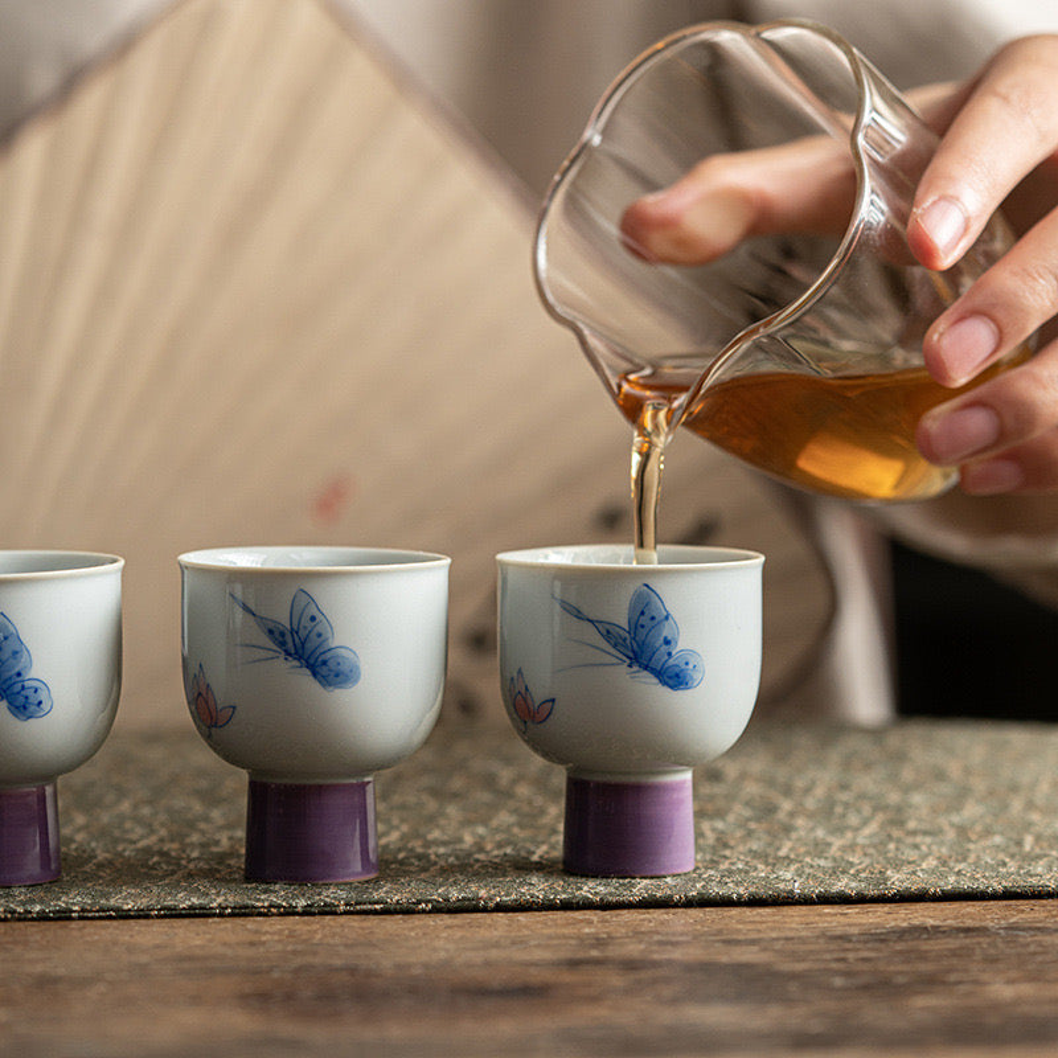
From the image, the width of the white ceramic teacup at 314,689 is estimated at 6.5cm.
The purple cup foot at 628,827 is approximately 2.6cm in width.
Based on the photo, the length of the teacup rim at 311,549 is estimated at 5.8cm.
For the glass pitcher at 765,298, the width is 9.0cm.
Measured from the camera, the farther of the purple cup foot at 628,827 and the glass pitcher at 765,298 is the glass pitcher.
